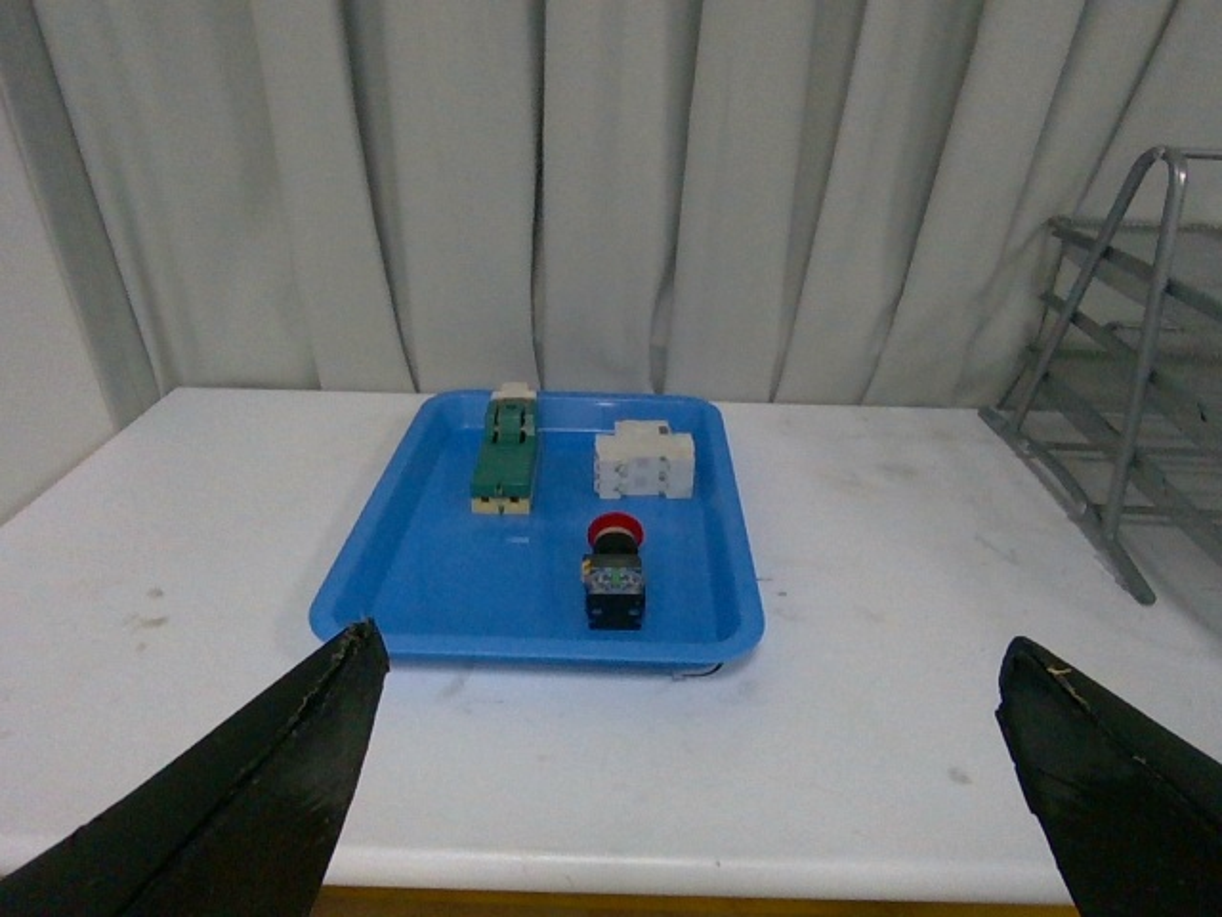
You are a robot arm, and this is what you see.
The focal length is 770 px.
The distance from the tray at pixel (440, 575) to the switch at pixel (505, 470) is 10 centimetres.
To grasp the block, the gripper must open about 8 centimetres.
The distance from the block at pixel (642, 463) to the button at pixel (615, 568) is 13 centimetres.
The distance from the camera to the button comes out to 47 centimetres.
